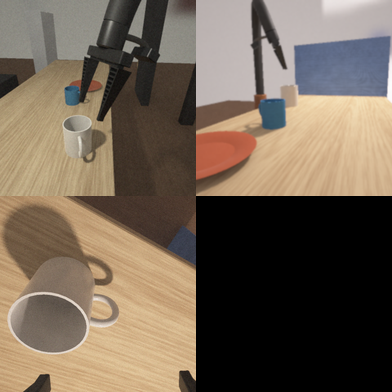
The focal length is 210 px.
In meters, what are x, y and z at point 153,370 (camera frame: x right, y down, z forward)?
(0.113, 0.155, 0.423)

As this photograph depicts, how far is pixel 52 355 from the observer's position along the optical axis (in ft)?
1.350

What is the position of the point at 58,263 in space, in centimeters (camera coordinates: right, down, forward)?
(-5.1, -4.0, 29.0)

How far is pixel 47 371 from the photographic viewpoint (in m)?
0.434

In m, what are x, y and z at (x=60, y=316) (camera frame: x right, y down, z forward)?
(-0.056, 0.033, 0.331)

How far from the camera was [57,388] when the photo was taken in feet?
1.507

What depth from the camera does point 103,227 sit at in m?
0.287

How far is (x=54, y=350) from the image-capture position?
0.272 m

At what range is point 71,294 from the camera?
9.30 inches

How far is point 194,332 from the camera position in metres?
0.369

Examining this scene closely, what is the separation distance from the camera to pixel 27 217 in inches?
11.33

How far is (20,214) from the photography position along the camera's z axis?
28.7 cm

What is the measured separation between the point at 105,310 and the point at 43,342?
0.375 feet
